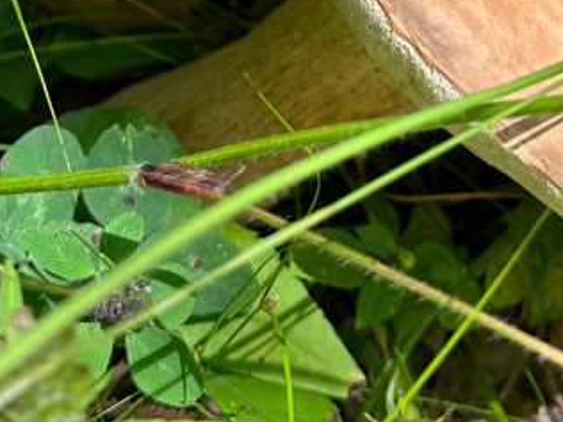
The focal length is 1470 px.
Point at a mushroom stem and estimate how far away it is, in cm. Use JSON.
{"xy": [269, 82], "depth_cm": 31.2}
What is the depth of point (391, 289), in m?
0.31
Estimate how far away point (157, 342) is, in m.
0.27
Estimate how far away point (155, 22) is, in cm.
36.5
